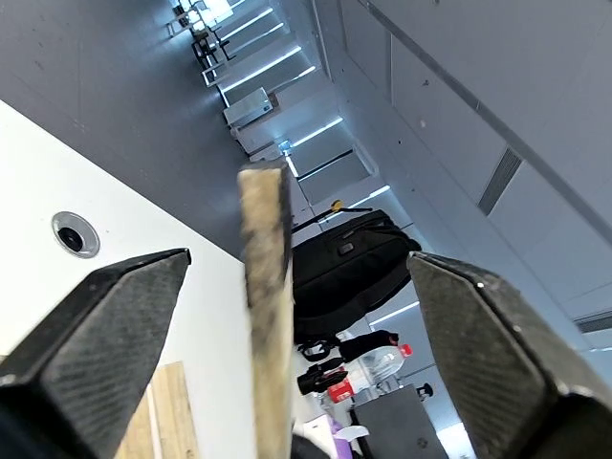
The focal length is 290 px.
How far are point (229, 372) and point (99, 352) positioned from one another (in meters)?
0.474

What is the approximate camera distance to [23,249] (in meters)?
0.256

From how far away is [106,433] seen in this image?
57 millimetres

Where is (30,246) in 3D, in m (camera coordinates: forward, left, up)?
(0.264, 0.255, -0.001)

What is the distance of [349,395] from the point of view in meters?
0.824

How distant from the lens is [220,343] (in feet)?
1.619

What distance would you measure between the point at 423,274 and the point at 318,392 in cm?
82.7

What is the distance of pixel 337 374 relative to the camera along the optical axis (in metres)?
0.804

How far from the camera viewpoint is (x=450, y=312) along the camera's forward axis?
0.072m

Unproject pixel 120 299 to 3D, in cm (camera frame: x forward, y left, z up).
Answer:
(6.3, 4.0, -1.2)

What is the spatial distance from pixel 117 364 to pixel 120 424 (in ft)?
0.045

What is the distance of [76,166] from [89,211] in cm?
6.6

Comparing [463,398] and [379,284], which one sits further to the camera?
[379,284]

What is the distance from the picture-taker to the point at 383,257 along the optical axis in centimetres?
74.6

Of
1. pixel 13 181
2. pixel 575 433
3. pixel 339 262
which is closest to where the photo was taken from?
pixel 575 433

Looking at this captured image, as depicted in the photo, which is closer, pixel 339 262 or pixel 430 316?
pixel 430 316

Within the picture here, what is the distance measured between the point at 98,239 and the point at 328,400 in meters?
0.781

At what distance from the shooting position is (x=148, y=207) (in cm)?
48.3

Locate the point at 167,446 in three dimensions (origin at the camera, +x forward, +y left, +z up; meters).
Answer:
(0.291, 0.140, -0.202)

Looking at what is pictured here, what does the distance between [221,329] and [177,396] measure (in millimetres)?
200

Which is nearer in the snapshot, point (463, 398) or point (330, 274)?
point (463, 398)

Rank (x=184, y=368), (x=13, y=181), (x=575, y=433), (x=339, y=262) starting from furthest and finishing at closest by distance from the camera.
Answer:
(x=339, y=262) → (x=184, y=368) → (x=13, y=181) → (x=575, y=433)

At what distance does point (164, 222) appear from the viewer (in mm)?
510
